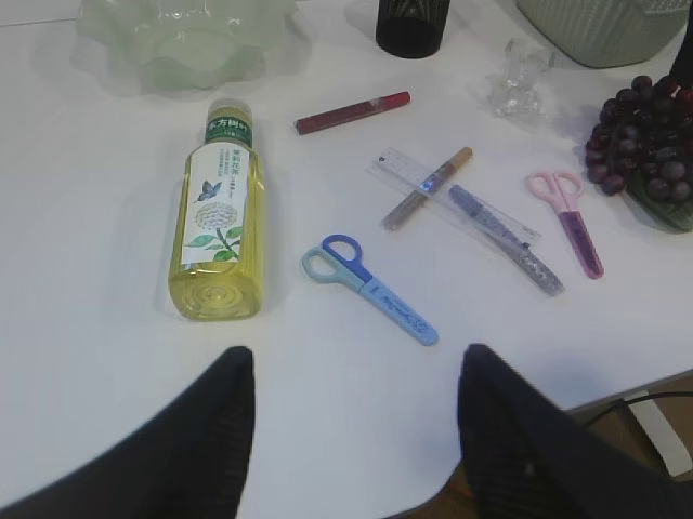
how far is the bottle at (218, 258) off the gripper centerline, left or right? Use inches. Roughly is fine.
3 in to the left.
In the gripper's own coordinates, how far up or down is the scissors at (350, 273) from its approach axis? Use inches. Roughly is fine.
4 in down.
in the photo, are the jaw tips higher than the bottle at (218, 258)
No.
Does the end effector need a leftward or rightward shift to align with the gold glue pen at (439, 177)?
Right.
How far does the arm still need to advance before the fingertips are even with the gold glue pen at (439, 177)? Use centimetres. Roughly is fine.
About 38 cm.
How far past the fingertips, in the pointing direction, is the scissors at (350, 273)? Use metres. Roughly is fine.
About 0.28 m.
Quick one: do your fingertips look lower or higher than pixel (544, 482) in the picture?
Higher.
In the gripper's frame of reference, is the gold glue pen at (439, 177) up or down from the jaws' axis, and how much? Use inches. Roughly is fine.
2 in down.
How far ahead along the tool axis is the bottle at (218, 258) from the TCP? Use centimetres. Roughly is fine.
About 22 cm.
